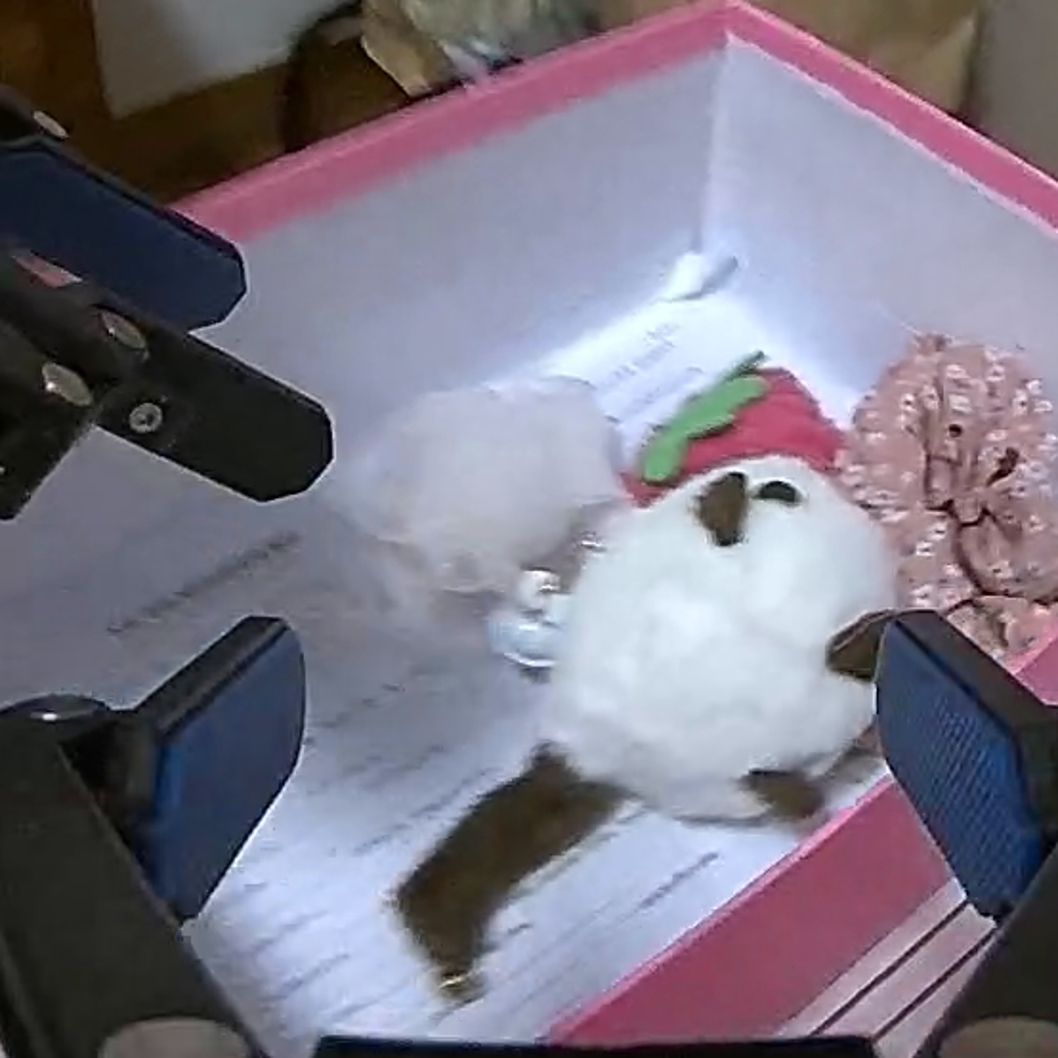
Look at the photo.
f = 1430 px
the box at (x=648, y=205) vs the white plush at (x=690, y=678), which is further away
box
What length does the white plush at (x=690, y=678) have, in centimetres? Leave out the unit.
8.1
